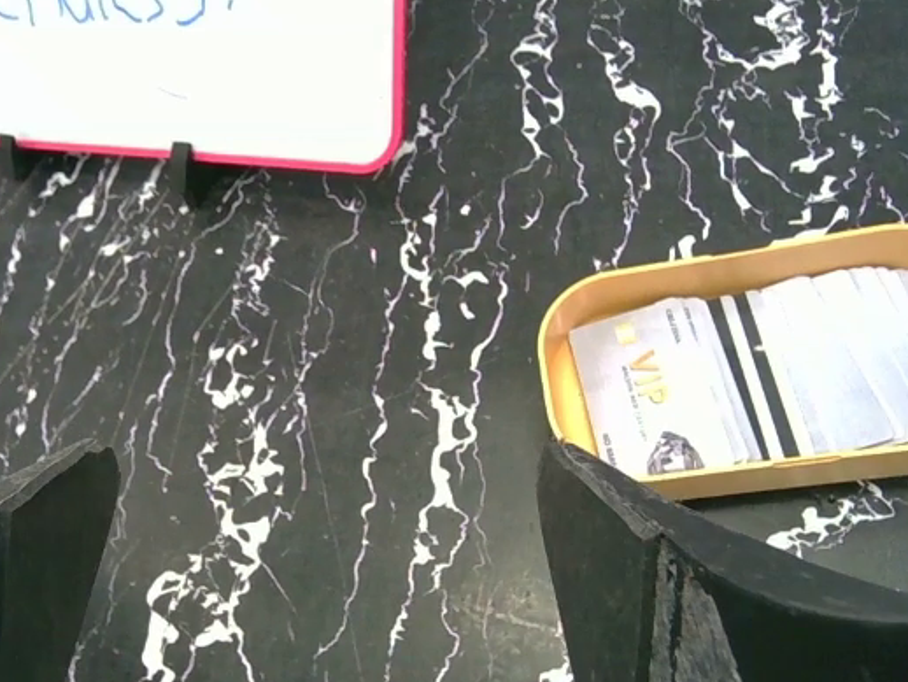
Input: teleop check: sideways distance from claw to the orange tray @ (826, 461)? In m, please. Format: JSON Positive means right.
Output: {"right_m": 0.195}
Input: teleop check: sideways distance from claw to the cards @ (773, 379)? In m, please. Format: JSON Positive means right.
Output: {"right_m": 0.193}
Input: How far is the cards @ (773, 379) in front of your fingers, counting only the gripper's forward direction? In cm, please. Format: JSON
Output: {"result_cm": 12.7}
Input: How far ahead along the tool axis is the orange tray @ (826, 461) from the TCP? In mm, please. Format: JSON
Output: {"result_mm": 80}
